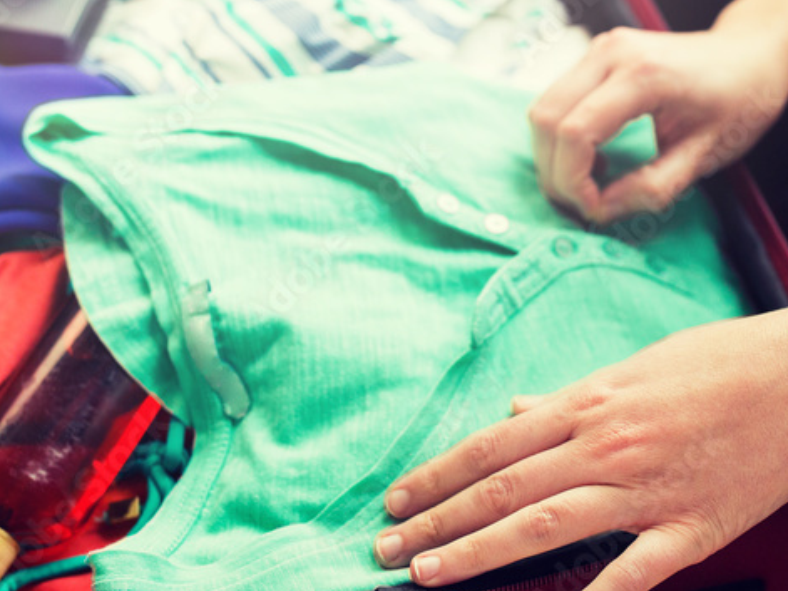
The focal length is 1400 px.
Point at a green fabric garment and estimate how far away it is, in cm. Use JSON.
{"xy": [338, 302], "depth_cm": 62.5}
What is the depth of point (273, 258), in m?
0.643
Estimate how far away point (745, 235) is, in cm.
68.8
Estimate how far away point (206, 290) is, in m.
0.615
